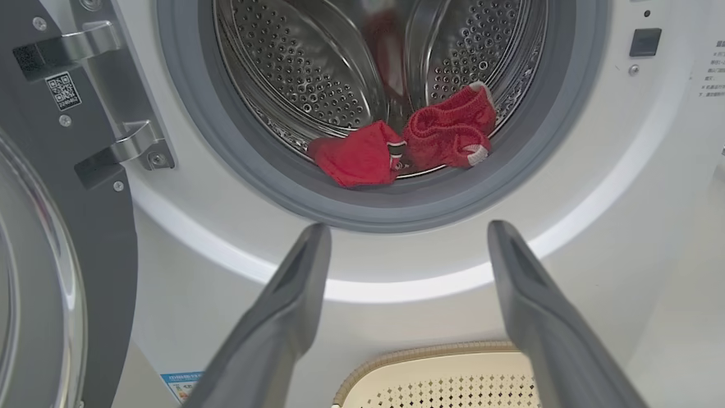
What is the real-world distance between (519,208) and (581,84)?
4.64 inches

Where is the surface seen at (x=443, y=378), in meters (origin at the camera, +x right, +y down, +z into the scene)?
(0.085, 0.183, 0.431)

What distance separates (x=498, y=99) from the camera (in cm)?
36.0

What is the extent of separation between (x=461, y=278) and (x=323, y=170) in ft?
0.541

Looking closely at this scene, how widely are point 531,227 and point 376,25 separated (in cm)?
37.4

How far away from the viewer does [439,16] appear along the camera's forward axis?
0.516 m

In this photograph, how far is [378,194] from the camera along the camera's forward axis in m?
0.371

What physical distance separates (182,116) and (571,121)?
294mm

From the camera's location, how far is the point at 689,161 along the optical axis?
29.9 centimetres

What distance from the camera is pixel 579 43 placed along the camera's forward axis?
260mm

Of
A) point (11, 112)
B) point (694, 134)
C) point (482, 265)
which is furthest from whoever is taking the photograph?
point (482, 265)

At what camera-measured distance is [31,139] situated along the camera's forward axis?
0.212 metres

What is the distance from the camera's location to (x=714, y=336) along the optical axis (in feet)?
1.767

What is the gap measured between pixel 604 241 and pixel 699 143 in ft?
0.370

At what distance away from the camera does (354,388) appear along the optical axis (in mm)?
405

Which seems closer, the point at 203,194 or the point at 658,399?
the point at 203,194

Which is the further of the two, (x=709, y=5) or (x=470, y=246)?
(x=470, y=246)

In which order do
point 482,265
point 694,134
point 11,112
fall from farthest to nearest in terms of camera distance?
point 482,265, point 694,134, point 11,112

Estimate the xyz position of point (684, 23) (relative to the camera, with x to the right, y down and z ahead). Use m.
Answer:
(0.225, -0.126, 0.246)

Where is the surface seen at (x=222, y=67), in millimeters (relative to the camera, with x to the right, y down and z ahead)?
(-104, -101, 300)

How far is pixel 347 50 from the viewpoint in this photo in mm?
585

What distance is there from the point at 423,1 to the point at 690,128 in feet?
1.178
